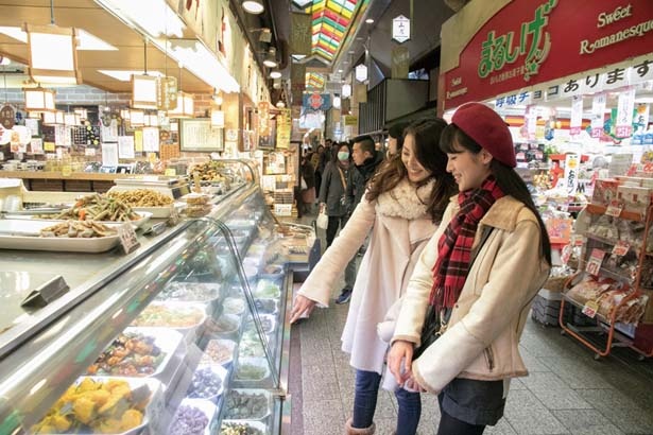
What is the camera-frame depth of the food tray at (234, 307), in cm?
275.1
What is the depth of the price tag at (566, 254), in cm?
521.9
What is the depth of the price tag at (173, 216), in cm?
242.8
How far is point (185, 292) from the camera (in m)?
2.318
